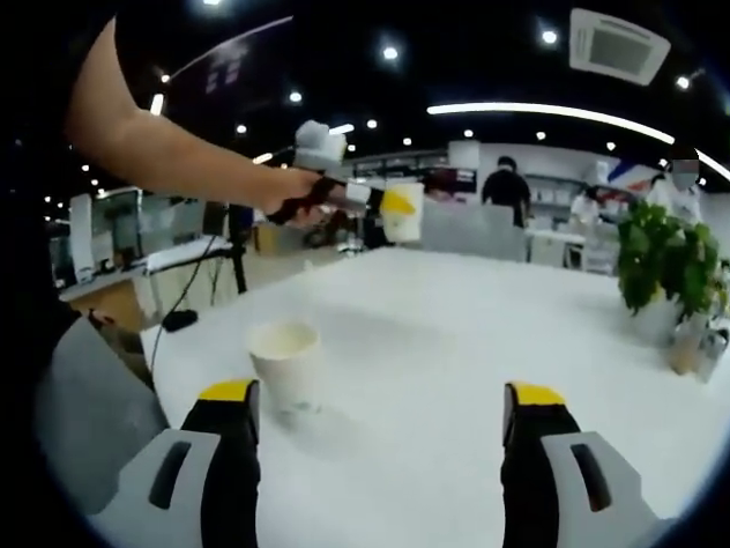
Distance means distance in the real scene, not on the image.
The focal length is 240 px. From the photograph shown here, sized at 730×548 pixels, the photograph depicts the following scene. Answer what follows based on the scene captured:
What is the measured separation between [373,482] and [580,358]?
38.3 centimetres

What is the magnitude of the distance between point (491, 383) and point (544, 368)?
10.5 cm

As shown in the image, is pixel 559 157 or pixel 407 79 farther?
pixel 559 157

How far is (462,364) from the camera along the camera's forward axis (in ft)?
1.095

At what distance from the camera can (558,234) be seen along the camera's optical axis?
2.247 metres

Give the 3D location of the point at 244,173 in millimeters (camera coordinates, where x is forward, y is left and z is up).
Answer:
(286, 166, 136)

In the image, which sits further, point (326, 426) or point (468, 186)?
point (468, 186)

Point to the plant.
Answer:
[667, 267]

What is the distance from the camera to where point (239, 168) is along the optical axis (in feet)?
0.924

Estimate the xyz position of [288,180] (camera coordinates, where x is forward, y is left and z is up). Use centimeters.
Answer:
(30.5, 10.5, 12.6)

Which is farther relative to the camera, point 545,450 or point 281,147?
point 281,147

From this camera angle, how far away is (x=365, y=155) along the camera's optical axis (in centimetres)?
528.1

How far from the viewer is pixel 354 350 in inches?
15.39

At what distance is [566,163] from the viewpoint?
321.4 centimetres

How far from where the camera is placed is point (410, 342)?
41.0 cm

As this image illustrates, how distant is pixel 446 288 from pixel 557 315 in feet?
1.058

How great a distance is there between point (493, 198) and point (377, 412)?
249.2 centimetres

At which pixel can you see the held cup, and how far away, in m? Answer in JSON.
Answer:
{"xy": [407, 229], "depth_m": 0.356}

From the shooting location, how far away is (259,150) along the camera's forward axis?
15.635ft

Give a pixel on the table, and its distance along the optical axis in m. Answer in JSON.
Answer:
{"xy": [459, 354], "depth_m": 0.362}
